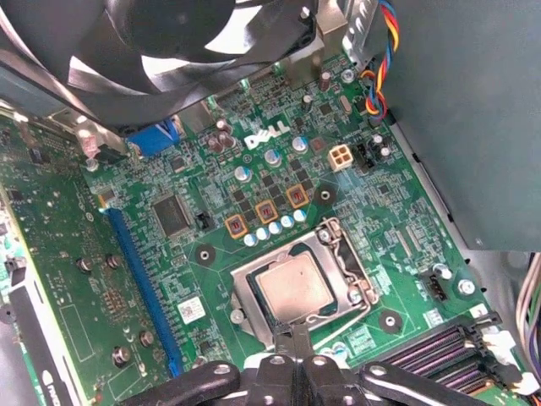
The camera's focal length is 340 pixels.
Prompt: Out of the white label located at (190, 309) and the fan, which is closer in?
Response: fan

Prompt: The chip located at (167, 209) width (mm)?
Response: 16

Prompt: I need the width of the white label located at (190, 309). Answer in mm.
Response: 13

